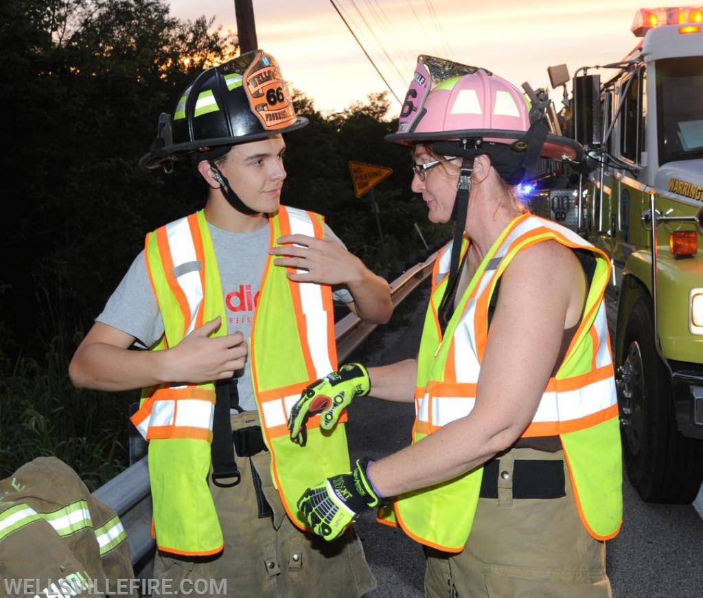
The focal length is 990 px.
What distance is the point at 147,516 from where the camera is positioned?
3.88 m

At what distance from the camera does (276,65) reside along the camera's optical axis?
3395 mm

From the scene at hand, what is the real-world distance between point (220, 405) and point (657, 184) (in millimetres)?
4293

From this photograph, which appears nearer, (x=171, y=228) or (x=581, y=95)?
(x=171, y=228)

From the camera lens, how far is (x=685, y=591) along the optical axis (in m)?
4.71

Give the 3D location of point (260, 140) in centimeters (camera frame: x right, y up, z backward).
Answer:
(-30, 52, -325)

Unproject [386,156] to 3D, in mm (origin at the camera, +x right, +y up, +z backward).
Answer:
(2320, 9534, -66062)

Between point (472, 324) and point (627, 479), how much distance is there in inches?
172

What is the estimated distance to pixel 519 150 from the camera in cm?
263

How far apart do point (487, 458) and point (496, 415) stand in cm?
12

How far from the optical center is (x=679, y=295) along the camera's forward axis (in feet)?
17.4

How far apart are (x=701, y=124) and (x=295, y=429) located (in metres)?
4.82

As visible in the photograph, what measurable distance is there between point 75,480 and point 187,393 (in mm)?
872

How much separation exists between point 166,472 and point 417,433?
2.82 ft

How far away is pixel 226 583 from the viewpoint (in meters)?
3.06

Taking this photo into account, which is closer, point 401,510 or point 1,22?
point 401,510

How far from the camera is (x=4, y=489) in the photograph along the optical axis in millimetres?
2047

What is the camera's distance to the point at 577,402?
2486 millimetres

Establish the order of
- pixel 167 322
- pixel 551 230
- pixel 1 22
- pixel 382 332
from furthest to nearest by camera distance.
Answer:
pixel 1 22 → pixel 382 332 → pixel 167 322 → pixel 551 230

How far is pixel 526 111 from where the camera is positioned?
2.76 meters

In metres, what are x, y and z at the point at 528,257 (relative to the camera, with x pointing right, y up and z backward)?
(0.43, 0.10, -2.37)

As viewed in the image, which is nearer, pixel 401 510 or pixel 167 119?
pixel 401 510

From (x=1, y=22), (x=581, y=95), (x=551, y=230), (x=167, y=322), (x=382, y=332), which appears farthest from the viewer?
(x=1, y=22)
